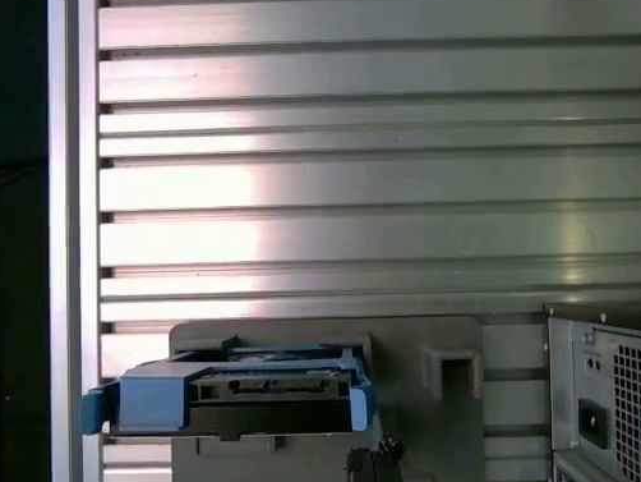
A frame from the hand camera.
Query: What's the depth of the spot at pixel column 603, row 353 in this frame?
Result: 29.2 cm
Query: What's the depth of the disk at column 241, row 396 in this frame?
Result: 20.4 cm
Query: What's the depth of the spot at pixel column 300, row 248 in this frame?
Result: 36.3 cm
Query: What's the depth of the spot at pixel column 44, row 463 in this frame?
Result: 114.7 cm
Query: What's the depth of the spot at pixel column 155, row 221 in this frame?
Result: 37.2 cm
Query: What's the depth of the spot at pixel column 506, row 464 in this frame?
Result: 34.0 cm
